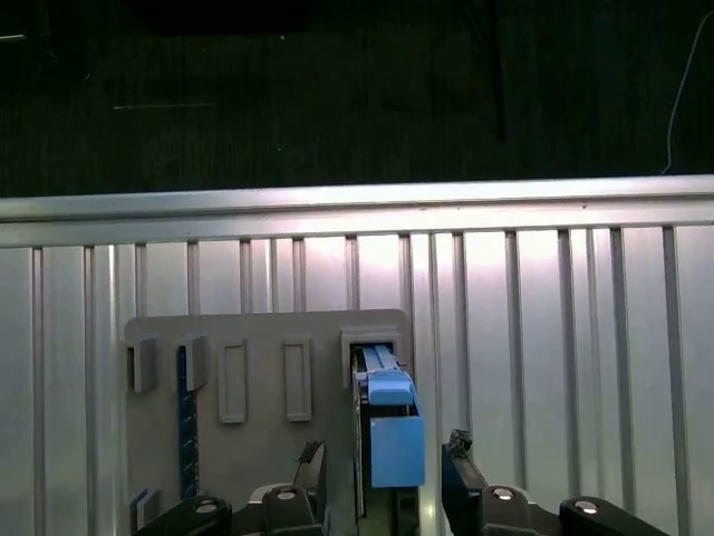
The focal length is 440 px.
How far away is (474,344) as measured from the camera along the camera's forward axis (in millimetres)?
327

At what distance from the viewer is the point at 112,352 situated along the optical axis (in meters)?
0.326

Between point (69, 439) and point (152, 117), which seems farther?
point (152, 117)

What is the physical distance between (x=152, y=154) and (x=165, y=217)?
0.930 m

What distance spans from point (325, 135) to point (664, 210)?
91.8 centimetres

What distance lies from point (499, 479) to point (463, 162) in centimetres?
94.2

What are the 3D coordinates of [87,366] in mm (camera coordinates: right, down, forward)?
(-199, 69, 325)

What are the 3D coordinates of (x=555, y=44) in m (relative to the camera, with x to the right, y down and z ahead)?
(0.532, -0.613, 1.167)

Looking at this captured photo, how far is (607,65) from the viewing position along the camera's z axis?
46.01 inches

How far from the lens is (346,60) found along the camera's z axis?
1145 mm

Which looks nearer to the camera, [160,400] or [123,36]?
[160,400]

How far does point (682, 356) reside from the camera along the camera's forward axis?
32.6 cm

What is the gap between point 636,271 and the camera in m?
0.328

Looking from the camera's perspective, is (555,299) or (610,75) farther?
(610,75)

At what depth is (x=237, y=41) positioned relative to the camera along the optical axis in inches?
45.01

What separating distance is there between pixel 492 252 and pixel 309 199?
142 mm

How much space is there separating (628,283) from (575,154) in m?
0.956

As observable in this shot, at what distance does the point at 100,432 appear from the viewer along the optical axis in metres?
0.324

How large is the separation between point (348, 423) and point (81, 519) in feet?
0.690

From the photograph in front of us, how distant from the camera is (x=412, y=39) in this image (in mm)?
1149

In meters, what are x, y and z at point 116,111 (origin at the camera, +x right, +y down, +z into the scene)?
(-0.621, -0.424, 1.139)
